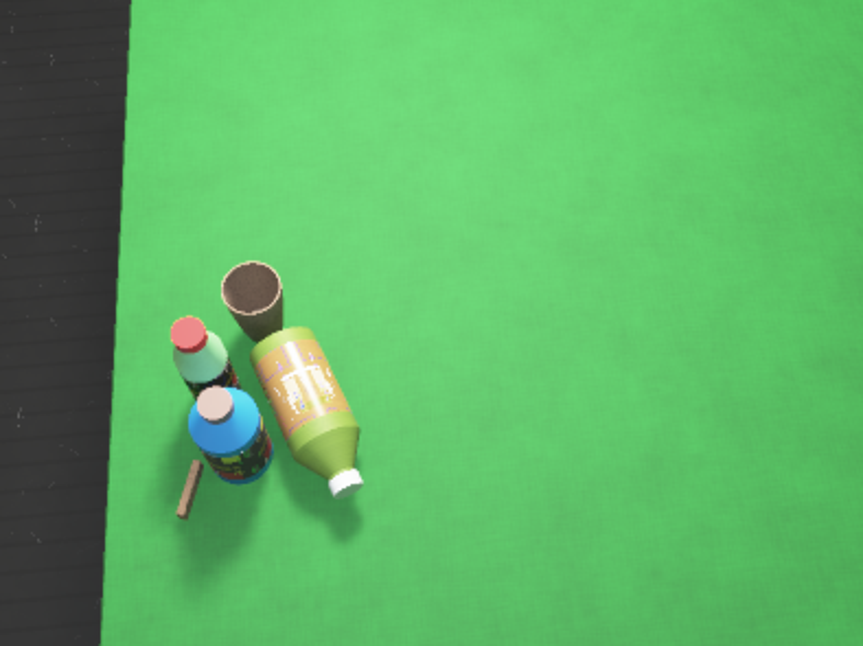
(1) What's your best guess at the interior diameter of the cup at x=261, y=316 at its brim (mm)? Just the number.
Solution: 54
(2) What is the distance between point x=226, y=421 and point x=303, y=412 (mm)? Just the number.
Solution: 84
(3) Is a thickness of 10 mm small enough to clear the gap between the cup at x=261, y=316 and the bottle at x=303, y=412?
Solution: Yes.
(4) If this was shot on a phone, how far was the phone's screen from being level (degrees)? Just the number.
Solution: 26
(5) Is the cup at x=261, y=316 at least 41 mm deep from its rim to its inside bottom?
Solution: Yes.
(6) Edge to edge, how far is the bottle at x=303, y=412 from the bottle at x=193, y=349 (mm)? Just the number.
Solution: 17
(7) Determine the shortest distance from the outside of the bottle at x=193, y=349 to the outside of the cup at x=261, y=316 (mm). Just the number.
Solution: 32
